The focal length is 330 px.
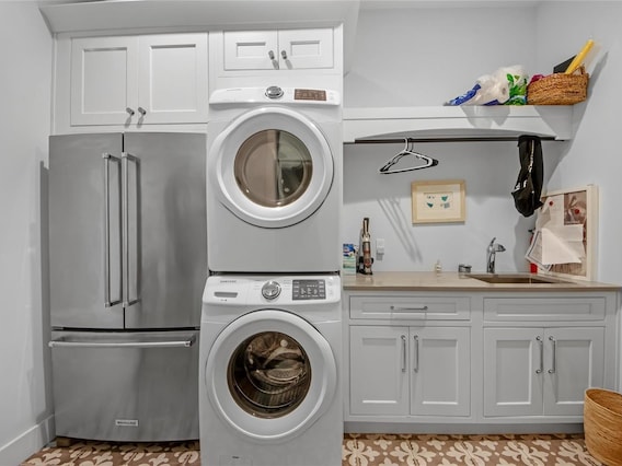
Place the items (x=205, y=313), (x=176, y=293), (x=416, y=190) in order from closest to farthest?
(x=205, y=313)
(x=176, y=293)
(x=416, y=190)

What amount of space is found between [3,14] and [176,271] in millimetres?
1606

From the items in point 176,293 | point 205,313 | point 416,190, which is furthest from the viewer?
point 416,190

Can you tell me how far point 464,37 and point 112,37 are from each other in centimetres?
253

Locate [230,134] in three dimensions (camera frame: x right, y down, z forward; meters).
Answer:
(-0.38, -0.47, 1.60)

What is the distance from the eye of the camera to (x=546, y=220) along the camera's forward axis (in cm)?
234

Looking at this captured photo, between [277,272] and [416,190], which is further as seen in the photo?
[416,190]

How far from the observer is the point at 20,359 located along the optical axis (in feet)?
6.01

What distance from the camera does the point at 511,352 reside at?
192cm

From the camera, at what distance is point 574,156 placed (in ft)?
7.17

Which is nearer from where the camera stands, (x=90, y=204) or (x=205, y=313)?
(x=205, y=313)

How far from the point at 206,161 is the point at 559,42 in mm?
2590

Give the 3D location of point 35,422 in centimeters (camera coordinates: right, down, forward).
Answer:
(-154, 106, 191)

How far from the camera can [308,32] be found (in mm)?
1967

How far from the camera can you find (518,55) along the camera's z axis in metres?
2.55

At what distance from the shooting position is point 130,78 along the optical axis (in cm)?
206

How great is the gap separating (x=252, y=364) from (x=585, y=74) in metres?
2.63

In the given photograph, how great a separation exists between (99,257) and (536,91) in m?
2.87

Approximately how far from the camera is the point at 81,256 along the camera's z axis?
6.11 feet

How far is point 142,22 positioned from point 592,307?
3170 millimetres

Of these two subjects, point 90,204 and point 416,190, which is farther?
point 416,190

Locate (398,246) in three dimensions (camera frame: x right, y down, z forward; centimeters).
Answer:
(69, 11, 260)

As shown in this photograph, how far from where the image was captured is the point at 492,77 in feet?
7.09
